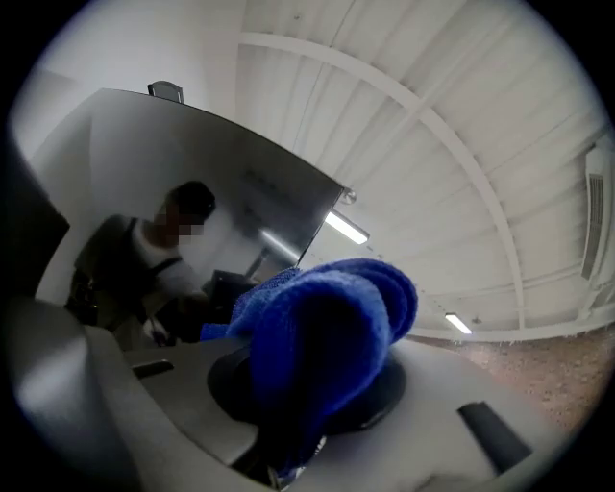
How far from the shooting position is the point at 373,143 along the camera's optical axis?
3.252 feet

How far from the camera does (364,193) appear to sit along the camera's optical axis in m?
1.457

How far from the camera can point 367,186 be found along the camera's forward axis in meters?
1.373

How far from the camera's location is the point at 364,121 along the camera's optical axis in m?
0.881

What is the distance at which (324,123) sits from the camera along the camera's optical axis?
41.07 inches

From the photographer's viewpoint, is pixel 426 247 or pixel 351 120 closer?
pixel 351 120

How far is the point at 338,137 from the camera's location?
1.099 meters

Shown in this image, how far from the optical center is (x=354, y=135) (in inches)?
40.21

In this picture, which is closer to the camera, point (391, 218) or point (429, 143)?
point (429, 143)

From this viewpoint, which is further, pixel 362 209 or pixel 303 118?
pixel 362 209

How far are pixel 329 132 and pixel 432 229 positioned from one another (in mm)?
1439

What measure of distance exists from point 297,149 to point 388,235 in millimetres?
1519

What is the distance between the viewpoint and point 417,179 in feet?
3.337

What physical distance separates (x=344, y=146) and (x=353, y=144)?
85 millimetres

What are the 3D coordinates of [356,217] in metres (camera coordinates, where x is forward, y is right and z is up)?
(1.816, 0.608, 0.388)

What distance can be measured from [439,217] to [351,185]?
97.3 cm

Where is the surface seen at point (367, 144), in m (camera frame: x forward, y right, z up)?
(1.026, 0.491, 0.867)
